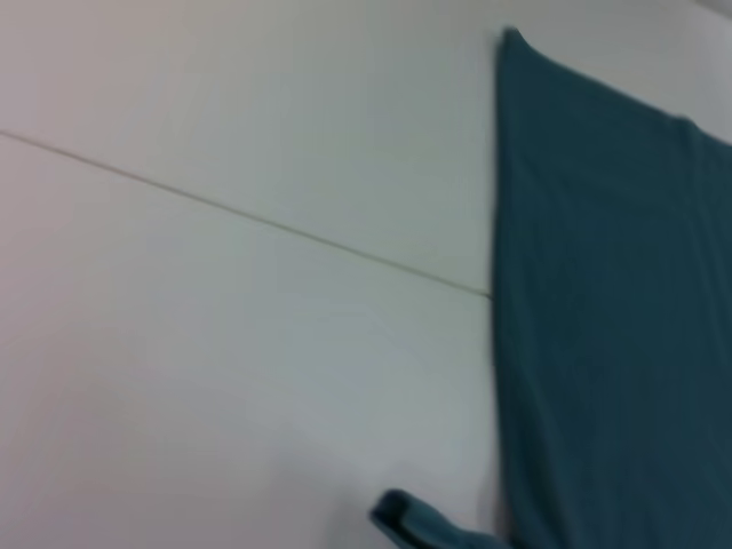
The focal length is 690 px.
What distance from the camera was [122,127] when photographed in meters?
0.36

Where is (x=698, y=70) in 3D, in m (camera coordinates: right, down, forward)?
(0.336, -0.207, 0.696)

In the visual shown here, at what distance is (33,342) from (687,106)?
58.6cm

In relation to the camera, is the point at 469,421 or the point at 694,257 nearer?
the point at 469,421

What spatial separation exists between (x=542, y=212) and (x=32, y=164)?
299 mm

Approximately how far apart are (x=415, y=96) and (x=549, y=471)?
0.27 m

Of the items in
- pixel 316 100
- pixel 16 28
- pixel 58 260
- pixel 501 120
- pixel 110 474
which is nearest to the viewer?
pixel 110 474

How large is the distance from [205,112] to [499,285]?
0.19 metres

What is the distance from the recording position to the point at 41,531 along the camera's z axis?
23.6 cm

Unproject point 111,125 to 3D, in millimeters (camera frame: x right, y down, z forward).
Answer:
(-124, -78, 353)

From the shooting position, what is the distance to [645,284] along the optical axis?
1.480ft

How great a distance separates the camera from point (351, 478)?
29.1 cm

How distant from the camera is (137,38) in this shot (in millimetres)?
400

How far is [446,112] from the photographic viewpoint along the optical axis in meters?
0.48

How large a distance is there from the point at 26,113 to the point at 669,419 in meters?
0.37

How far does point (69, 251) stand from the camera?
302 mm

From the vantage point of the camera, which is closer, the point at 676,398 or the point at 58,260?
the point at 58,260

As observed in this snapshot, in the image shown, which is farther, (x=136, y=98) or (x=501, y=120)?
(x=501, y=120)

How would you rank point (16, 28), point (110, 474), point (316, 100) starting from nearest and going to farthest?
point (110, 474)
point (16, 28)
point (316, 100)

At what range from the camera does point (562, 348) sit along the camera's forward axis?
1.267 ft

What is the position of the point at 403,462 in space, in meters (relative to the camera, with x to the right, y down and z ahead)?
(0.020, 0.080, 0.306)

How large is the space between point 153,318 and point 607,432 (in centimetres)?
23.3

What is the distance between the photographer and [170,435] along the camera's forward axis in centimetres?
27.2
